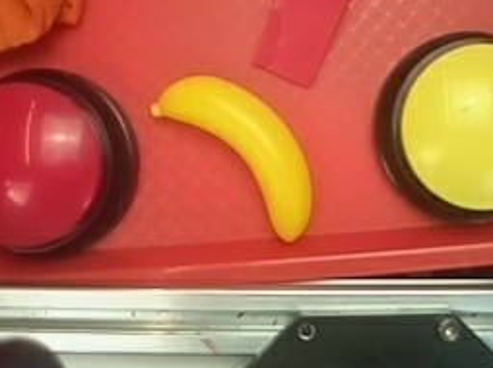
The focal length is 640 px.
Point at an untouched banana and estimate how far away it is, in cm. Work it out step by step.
Location: (245, 148)
Edges: (178, 79), (312, 208)
Apparent size = √((312 - 178)² + (208 - 79)²) = 186 px
Physical size ≈ 8.3 cm
Depth = focal length × physical size / apparent size = 640 × 8.3 / 186 = 28.6 cm
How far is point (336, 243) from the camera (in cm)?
29.5
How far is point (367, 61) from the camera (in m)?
0.30
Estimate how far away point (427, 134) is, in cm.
27.0
